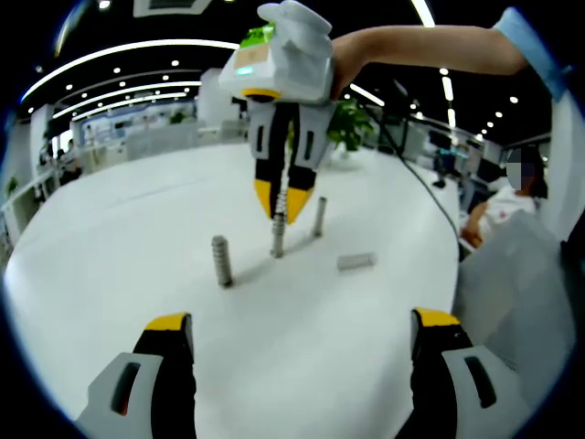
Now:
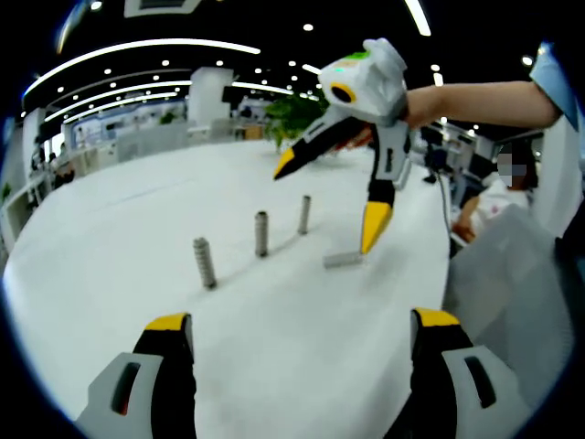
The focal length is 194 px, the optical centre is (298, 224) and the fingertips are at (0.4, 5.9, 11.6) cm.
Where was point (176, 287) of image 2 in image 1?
[190, 286]
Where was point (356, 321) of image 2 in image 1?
[368, 322]
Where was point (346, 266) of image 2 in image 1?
[359, 268]
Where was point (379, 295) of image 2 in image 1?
[390, 298]
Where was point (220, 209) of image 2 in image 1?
[234, 209]
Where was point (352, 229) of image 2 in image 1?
[365, 232]
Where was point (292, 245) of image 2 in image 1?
[307, 247]
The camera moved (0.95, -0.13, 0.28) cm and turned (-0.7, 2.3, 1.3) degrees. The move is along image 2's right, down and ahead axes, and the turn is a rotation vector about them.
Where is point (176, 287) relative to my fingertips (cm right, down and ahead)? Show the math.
Same point in image 1: (190, 286)
Lens distortion: too large to triangulate
Depth ≈ 16.9 cm
Right of the camera ≈ -12.9 cm
Down from the camera ≈ 6.7 cm
From the fingertips = (right, down, depth) − fingertips = (-12.9, 6.7, 16.9) − (0.4, 5.9, 11.6) = (-13.3, 0.8, 5.3) cm
Is that point where the fingertips would close? no
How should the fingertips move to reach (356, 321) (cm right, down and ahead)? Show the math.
Same point in image 1: (368, 322)
Lens distortion: too large to triangulate
Depth ≈ 16.4 cm
Right of the camera ≈ 5.5 cm
Down from the camera ≈ 9.3 cm
From the fingertips = (right, down, depth) − fingertips = (5.5, 9.3, 16.4) − (0.4, 5.9, 11.6) = (5.1, 3.4, 4.8) cm
Is that point where the fingertips would close? no
